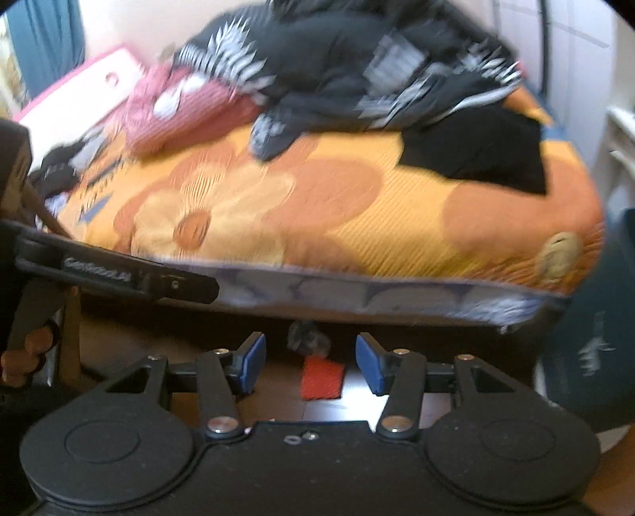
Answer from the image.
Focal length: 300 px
Looking at this photo, what's the depth of the spot at [539, 317]? A rough figure will do. Tell me briefly.
About 34cm from the camera.
Looking at this photo, what's the depth of the orange flowered cover at pixel [337, 214]? A rough figure will do. Tell me briefly.
About 36cm from the camera.
Looking at this photo, what's the depth of the spot at [235, 253]? A rough figure will do. Tell me briefly.
About 41cm from the camera.
Looking at this photo, what's the depth of the spot at [516, 133]? A rough figure will do. Tell me briefly.
About 30cm from the camera.
Looking at this photo, what's the depth of the spot at [104, 79]? A rough figure will do. Tell me briefly.
About 122cm from the camera.
Looking at this photo, what's the depth of the spot at [549, 188]? A rough figure will do. Tell me briefly.
About 28cm from the camera.
What's the camera's distance to the spot at [110, 59]? A rough figure will do. Tell me briefly.
Roughly 121cm.
